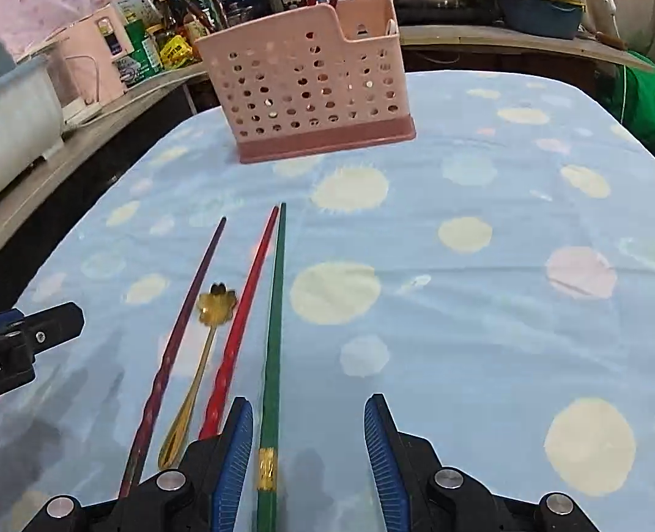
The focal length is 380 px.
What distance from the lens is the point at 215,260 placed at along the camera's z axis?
0.889ft

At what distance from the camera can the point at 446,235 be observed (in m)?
0.238

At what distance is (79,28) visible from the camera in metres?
0.606

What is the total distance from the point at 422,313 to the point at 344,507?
107 mm

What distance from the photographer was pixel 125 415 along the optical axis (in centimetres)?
18.4

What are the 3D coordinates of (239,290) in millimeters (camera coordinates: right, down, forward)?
(-57, 15, 242)

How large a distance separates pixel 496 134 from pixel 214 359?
322 mm

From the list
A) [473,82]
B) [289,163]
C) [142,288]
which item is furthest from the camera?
[473,82]

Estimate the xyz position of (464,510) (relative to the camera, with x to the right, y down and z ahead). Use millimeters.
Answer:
(29, 49, 62)

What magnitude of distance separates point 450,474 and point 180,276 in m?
0.242

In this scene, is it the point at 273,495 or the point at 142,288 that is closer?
the point at 273,495

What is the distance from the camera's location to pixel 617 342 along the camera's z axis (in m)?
0.153

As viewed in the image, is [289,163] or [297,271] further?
[289,163]

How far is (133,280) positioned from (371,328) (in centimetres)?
19.8

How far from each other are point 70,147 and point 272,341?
55.0 centimetres

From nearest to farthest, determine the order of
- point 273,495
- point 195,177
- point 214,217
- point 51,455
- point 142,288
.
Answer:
point 273,495, point 51,455, point 142,288, point 214,217, point 195,177

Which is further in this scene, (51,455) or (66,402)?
(66,402)

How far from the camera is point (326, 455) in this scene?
15.0cm

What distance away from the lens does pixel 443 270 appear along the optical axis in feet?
0.709

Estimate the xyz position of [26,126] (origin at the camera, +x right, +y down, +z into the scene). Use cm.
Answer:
(-46.5, -24.3, 42.9)

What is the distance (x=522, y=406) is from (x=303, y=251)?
0.549 feet

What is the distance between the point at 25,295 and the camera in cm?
32.0

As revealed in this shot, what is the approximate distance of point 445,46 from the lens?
70.3 centimetres
